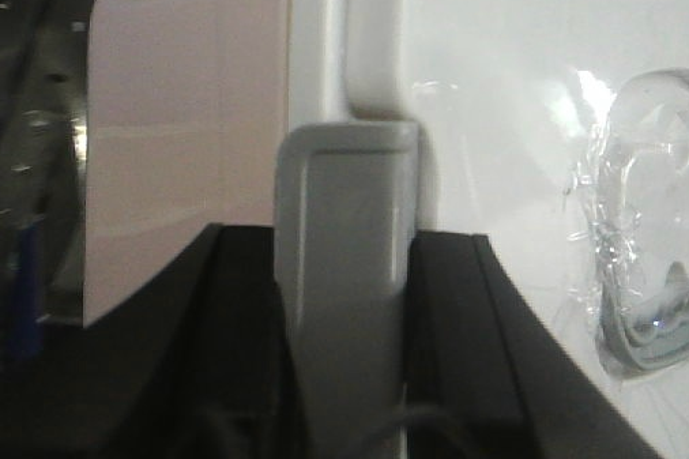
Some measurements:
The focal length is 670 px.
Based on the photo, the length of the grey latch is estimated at two inches.
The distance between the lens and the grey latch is four inches.
